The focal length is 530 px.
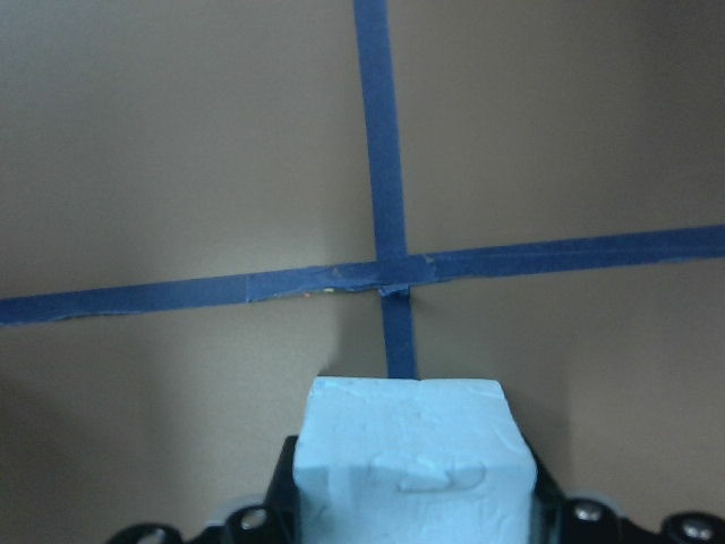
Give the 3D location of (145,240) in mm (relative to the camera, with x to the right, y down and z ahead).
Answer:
(-75, -11, 180)

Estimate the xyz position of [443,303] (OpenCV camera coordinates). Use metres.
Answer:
(0.025, 0.010, 0.171)

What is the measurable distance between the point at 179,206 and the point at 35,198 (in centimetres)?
5.2

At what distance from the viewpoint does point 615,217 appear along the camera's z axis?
161mm

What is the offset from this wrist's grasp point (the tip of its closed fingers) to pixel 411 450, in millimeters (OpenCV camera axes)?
(-1, -15, -34)

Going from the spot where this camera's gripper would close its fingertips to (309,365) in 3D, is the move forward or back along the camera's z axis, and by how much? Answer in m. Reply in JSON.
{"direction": "forward", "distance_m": 0.019}

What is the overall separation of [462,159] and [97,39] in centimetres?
12.5

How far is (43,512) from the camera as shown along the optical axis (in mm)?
199

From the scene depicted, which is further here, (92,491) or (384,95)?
(92,491)

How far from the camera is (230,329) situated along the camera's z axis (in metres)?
0.181

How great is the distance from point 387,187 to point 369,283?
0.032 metres

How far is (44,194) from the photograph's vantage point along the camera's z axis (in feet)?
0.596

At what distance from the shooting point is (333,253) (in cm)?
17.3

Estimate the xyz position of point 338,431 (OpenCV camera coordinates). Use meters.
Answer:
(-0.007, 0.041, 0.135)

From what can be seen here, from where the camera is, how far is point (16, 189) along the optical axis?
18.2 cm

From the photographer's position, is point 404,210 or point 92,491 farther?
point 92,491

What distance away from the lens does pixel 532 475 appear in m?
0.122

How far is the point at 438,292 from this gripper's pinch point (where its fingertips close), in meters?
0.053

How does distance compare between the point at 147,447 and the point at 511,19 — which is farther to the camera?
the point at 147,447

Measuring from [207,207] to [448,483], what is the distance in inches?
4.49

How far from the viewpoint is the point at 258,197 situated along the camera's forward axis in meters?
0.173

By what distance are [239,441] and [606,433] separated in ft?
0.406

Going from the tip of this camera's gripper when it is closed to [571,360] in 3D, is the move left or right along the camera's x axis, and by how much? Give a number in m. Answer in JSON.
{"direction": "right", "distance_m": 0.054}

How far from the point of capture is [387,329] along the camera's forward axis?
17.4 centimetres
